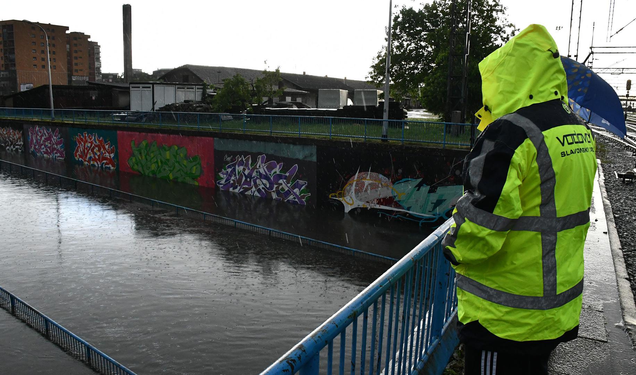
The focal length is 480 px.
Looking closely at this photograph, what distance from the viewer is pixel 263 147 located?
22.8m

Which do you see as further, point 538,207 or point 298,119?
point 298,119

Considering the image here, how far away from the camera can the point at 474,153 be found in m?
2.19

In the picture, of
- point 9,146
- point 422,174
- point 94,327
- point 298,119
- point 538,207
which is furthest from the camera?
point 9,146

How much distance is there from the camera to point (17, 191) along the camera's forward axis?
85.0 ft

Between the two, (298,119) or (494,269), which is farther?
(298,119)

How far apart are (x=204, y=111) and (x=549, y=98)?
113ft

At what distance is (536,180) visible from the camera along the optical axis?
2104 mm

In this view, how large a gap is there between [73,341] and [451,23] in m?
17.9

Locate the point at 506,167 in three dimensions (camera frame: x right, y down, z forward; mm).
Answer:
(796, -86, 2029)

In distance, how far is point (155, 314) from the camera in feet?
37.3

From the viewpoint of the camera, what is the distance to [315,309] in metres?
11.7

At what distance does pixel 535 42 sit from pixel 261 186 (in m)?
21.2

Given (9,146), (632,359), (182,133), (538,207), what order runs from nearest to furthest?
(538,207) → (632,359) → (182,133) → (9,146)

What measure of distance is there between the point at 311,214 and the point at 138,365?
11.5m

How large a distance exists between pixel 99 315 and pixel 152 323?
4.99 ft

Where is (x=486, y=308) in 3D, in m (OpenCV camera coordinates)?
(0.77, 0.55, 2.19)

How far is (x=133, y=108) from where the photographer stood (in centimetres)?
3919

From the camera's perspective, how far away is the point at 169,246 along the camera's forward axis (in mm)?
16516

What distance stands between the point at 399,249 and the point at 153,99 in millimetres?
29168

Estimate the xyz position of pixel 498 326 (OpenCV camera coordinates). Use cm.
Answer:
(81, 62, 217)

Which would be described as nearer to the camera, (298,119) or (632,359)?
(632,359)

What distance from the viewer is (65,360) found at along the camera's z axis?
381 inches
